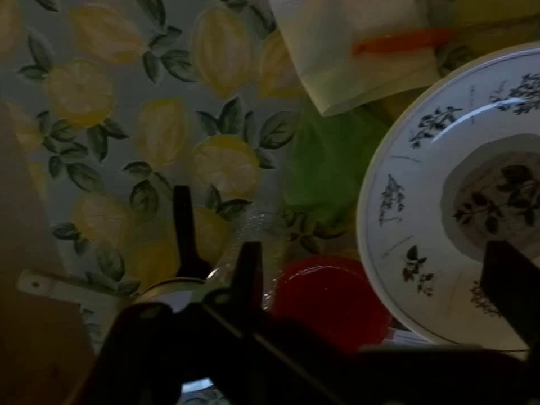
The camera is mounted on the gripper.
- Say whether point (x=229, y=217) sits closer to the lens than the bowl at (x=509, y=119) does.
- No
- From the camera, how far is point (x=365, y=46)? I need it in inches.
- 16.2in
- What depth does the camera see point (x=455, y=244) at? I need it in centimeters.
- 46.3cm
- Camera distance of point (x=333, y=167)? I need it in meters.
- 0.454m
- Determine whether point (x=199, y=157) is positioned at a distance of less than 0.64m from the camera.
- Yes
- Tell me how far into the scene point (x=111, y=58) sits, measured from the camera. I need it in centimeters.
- 46.0cm
